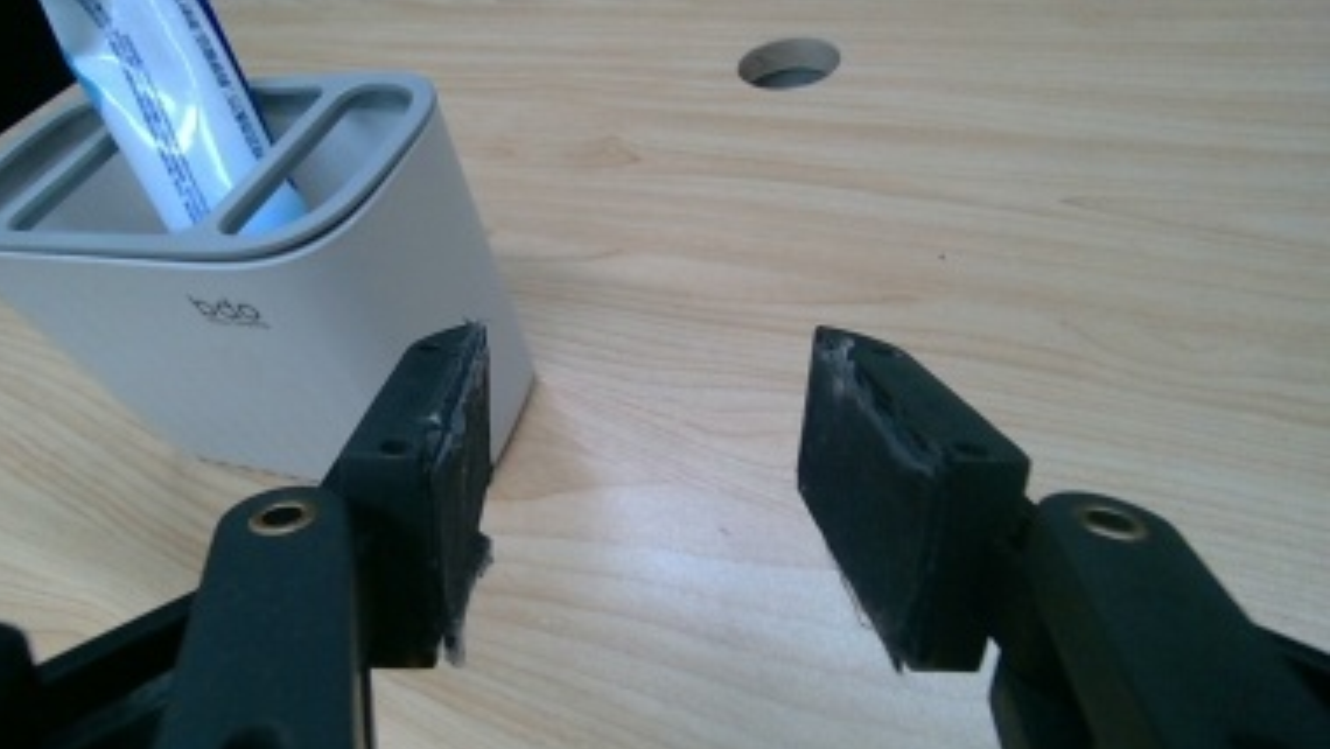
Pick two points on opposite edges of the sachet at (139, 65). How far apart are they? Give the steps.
True size: about 4.1 cm
Opposite edges: (89, 91), (217, 27)
Size in pixels = sqrt((217 - 89)^2 + (91 - 27)^2) = 143 px
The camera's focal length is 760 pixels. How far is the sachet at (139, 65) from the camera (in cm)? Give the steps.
Distance = focal length * true size / size in pixels = 760 * 4.1 / 143 = 21.8 cm
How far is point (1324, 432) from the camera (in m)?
0.200
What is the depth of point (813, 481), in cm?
10.1
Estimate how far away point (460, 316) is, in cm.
21.7
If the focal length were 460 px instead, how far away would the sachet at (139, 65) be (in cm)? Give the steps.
Distance = focal length * true size / size in pixels = 460 * 4.1 / 143 = 13.2 cm
